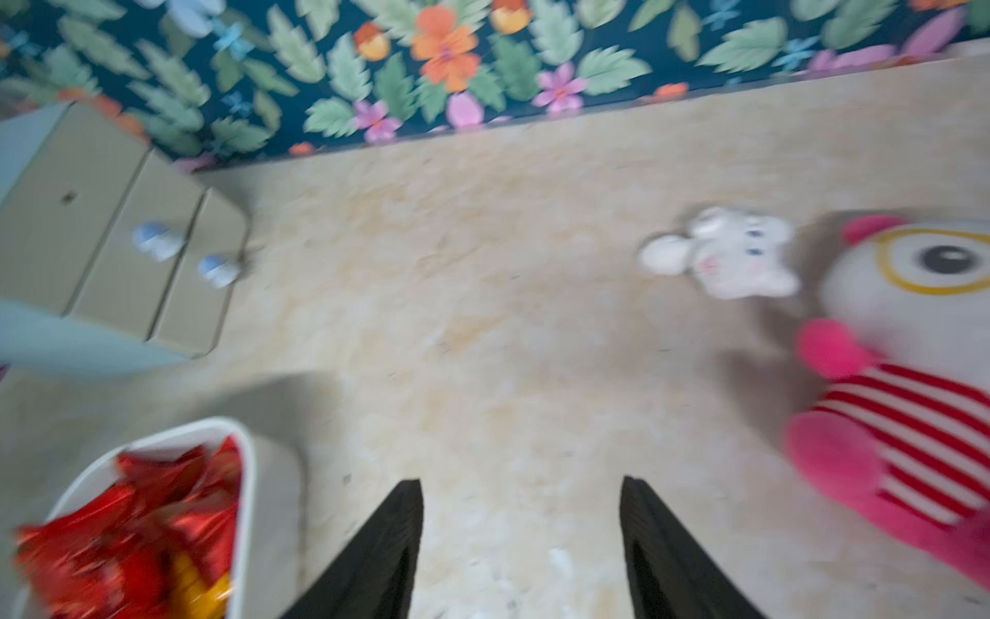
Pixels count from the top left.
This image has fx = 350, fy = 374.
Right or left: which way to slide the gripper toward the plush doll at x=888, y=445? right
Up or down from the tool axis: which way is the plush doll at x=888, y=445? down
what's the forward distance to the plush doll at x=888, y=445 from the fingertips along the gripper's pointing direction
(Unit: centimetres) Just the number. 7.0
